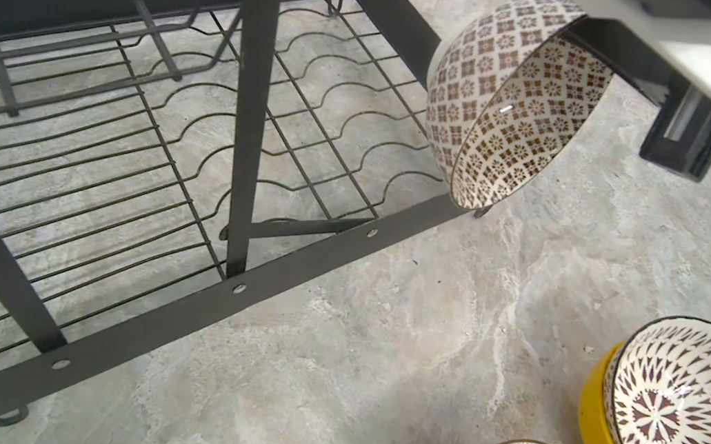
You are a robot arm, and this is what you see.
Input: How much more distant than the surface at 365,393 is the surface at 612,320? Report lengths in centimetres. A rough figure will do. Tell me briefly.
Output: My estimate is 8 cm.
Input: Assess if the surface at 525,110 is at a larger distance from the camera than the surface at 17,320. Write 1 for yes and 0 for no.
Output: 1
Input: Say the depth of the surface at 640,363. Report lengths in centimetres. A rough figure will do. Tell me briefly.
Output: It's 33 cm away.
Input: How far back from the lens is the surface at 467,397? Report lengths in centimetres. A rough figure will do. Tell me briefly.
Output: I'd say 34 cm.
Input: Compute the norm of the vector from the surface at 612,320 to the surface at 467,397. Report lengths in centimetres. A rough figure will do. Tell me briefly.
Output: Looks like 16 cm.
